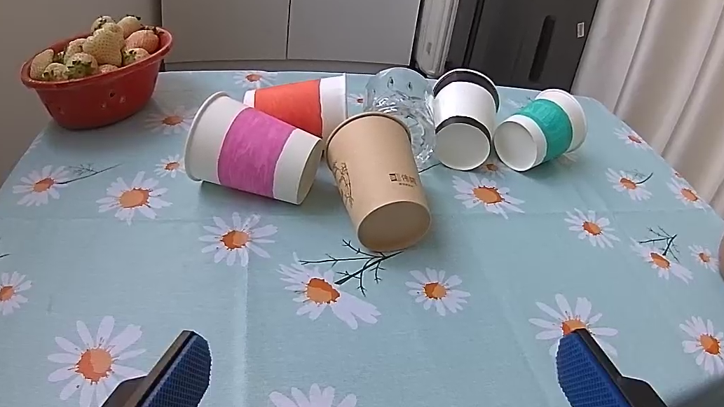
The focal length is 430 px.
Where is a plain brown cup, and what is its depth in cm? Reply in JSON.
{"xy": [381, 188], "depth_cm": 28.3}
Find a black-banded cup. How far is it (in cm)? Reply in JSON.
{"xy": [463, 122], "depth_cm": 38.0}
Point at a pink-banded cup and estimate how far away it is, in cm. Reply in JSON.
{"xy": [255, 157], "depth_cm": 30.1}
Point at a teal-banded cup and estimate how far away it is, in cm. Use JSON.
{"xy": [542, 132], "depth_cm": 40.2}
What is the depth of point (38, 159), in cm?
33.0
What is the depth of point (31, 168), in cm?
31.8
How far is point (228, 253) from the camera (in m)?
0.286
